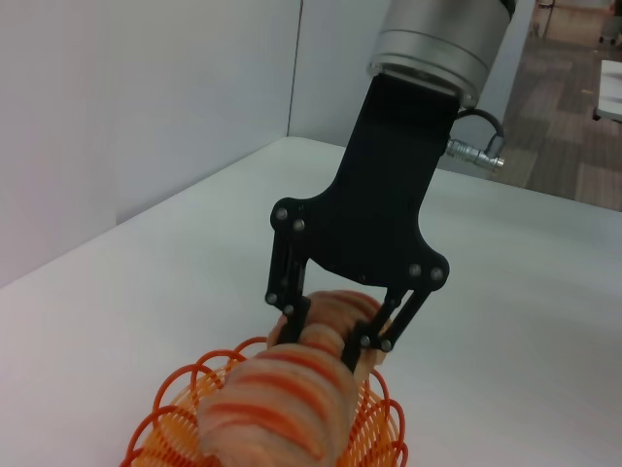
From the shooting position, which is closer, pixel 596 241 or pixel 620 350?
pixel 620 350

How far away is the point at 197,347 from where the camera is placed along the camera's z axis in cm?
42.7

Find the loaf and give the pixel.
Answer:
(283, 399)

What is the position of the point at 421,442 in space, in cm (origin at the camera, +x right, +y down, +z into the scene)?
(7.2, 12.7, 36.8)

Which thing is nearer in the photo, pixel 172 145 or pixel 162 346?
pixel 162 346

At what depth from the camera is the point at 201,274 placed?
1.691 feet

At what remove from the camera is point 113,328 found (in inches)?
17.23

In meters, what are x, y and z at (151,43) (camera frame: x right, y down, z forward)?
(-0.139, -0.176, 0.543)

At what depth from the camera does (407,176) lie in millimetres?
241

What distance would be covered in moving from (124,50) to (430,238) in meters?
0.35

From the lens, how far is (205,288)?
0.50m

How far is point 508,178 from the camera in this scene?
216.2 cm

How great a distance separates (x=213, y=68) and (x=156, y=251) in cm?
22.7

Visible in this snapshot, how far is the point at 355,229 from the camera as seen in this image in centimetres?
24.6

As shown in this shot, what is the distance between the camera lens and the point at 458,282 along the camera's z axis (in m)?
0.55

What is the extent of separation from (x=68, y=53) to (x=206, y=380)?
285 millimetres

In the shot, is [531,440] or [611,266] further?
[611,266]

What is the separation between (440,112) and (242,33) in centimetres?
50.1
